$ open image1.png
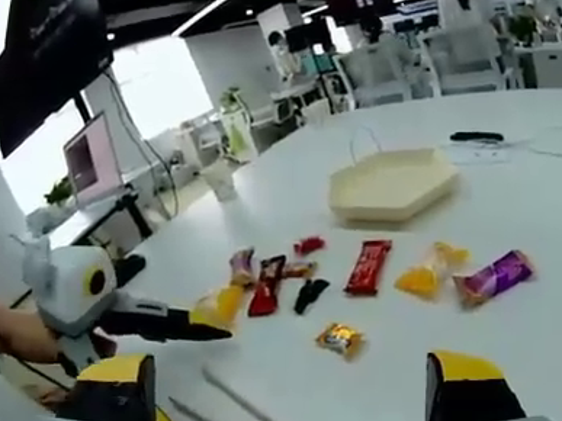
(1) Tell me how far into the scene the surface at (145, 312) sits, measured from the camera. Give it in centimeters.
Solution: 27.4
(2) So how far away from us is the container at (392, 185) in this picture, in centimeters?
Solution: 47.6
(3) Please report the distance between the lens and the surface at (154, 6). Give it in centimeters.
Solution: 342.6
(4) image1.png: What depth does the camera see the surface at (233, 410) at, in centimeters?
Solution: 22.6
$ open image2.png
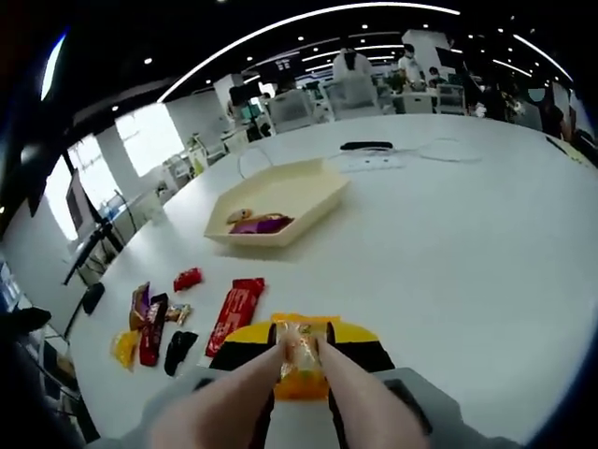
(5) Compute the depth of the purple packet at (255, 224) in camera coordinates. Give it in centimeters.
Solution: 22.8
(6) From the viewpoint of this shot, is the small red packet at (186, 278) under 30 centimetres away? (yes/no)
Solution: Yes
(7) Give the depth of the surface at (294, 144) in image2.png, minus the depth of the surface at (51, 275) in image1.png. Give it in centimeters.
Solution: 40.8
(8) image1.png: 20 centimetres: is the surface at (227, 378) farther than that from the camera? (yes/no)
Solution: Yes
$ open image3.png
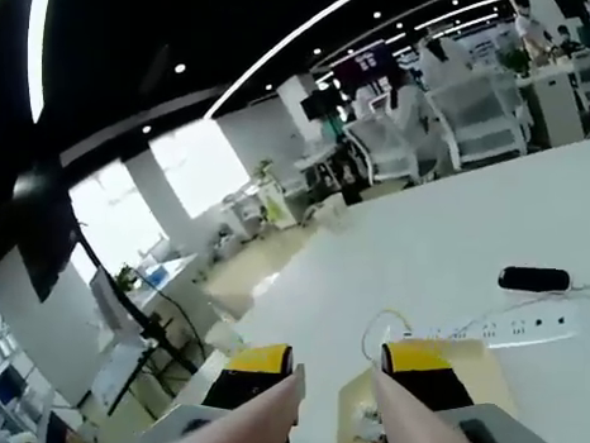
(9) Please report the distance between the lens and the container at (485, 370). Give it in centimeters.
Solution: 21.2
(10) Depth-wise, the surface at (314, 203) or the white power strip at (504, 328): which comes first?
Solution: white power strip at (504, 328)
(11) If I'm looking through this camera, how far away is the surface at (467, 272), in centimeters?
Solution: 38.0
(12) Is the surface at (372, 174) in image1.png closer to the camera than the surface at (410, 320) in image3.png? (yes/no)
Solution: No
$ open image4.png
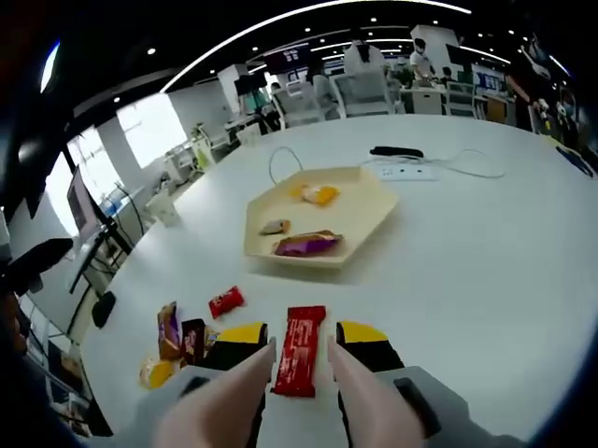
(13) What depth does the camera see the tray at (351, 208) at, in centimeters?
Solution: 26.8
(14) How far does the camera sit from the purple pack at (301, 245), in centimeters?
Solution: 21.6
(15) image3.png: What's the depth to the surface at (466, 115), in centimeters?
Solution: 124.4
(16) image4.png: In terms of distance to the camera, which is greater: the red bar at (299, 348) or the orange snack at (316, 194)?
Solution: orange snack
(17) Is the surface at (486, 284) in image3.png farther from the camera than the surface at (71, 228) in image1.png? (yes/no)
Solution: No
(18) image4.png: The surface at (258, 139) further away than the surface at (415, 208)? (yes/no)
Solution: Yes
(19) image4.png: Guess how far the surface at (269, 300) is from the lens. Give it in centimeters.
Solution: 20.0
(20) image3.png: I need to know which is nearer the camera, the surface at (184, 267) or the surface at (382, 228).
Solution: surface at (382, 228)
